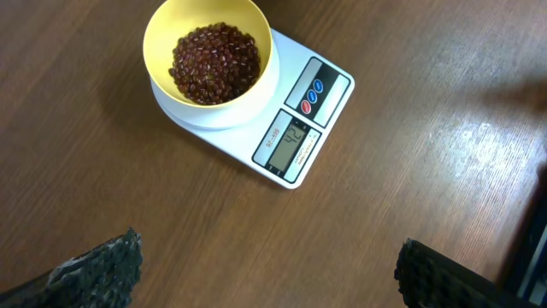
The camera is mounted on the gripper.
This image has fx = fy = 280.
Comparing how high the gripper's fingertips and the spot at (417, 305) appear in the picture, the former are higher.
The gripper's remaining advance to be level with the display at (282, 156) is 207 millimeters.
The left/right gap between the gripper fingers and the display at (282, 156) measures 10 millimeters to the right.
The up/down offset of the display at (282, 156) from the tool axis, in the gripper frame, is 67 millimeters down.
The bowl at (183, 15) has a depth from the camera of 281 millimeters.
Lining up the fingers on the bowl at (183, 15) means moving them 92 millimeters to the left and 75 millimeters up.
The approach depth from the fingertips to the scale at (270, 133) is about 219 millimeters.
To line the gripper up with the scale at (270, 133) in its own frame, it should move 4 millimeters to the left and 43 millimeters down.
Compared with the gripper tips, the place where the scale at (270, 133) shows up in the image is higher.
